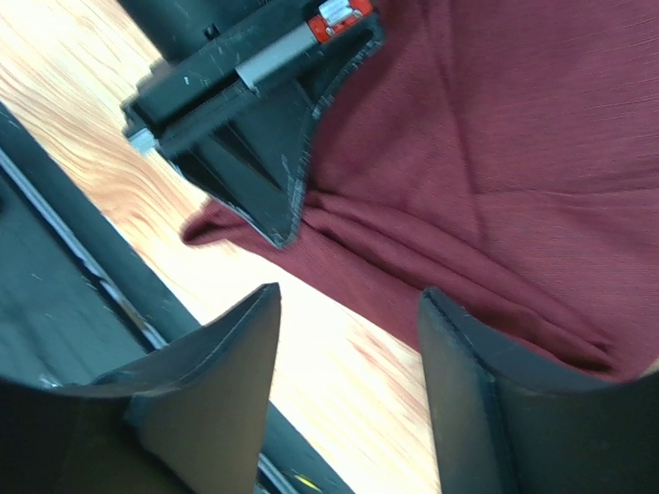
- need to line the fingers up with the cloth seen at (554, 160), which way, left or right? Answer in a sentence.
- Relative to the end effector, the cloth seen at (554, 160) falls on the right.
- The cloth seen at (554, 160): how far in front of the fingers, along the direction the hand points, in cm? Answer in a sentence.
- Only counting the approach direction, the cloth seen at (554, 160) is forward of the fingertip plane by 8.3 centimetres.
